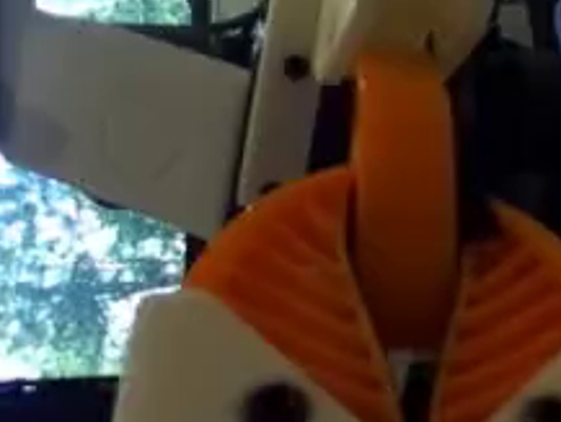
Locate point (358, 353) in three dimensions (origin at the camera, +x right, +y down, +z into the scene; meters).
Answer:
(0.013, 0.024, 0.161)

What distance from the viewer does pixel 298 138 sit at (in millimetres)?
281

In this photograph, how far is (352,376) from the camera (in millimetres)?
156

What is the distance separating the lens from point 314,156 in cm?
28.3

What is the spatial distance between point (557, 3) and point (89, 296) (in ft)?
7.75

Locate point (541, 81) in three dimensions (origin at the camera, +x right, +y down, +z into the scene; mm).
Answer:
(126, -63, 444)

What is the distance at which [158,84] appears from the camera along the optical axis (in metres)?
0.31

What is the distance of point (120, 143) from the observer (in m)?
0.32

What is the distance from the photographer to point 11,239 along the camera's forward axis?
2.78m

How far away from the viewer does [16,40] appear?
12.81 inches

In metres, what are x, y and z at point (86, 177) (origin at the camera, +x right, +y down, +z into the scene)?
(-0.064, -0.012, 0.325)

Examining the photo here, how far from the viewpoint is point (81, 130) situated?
32.4 cm

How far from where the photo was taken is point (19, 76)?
0.33 meters
